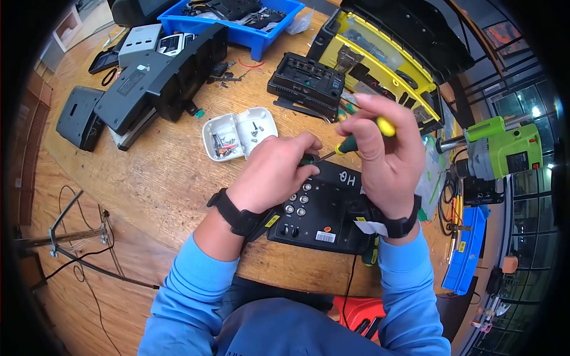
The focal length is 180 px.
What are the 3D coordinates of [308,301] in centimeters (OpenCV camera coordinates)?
(6.9, 38.2, 50.5)

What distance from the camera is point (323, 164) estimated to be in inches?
11.76

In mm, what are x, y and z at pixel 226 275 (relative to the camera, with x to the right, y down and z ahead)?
(-86, 128, 223)

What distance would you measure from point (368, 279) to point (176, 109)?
20.24 inches

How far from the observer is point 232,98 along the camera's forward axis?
31.0 cm

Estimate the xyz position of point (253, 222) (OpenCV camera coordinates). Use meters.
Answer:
(-0.041, 0.045, 0.215)

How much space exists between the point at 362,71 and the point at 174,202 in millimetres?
436

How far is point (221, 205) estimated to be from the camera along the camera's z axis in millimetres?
208

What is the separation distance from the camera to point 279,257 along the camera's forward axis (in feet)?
0.999

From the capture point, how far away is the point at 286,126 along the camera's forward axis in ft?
1.087

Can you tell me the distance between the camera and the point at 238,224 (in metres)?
0.206

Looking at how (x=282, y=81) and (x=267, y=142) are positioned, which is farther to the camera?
(x=282, y=81)

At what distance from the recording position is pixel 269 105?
12.96 inches

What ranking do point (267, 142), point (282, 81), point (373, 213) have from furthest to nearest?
point (282, 81) → point (267, 142) → point (373, 213)

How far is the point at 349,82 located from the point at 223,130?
0.940 ft

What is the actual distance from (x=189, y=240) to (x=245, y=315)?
214 millimetres

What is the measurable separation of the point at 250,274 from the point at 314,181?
0.196 meters

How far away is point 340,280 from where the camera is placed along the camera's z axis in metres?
0.328

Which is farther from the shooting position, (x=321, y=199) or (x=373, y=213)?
(x=321, y=199)

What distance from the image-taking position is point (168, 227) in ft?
0.851

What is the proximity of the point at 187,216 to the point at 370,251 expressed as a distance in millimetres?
344

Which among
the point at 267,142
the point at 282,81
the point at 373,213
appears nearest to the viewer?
the point at 373,213
